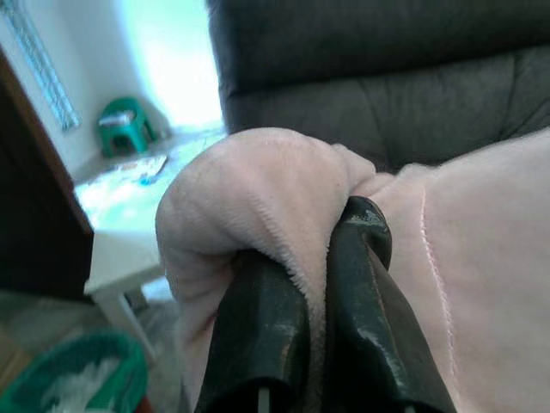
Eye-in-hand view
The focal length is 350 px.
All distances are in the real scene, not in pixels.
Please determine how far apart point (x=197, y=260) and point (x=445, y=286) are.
About 6.6 centimetres apart.

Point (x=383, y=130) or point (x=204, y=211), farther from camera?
point (x=383, y=130)

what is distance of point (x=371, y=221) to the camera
Its depth is about 7.7 centimetres.

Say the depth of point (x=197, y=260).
8.8 centimetres.

